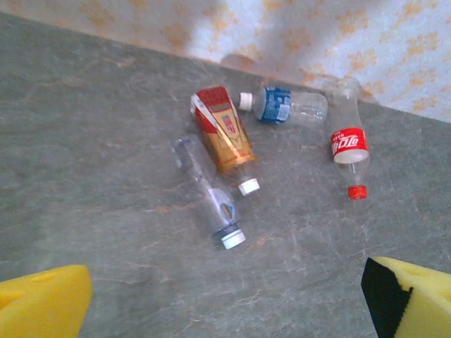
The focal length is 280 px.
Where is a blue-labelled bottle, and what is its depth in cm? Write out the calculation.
Pixel: (216, 205)
Edges: (182, 138), (236, 245)
Size in the image = sqrt((236 - 182)**2 + (245 - 138)**2) = 120 px
Physical size ~ 17.9 cm
Distance = focal length * physical size / size in the image = 280 * 17.9 / 120 = 41.8 cm
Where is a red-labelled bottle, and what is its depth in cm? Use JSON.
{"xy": [348, 139], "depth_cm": 50.4}
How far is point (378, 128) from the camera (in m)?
0.615
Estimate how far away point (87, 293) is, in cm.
9.3
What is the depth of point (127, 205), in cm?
41.3
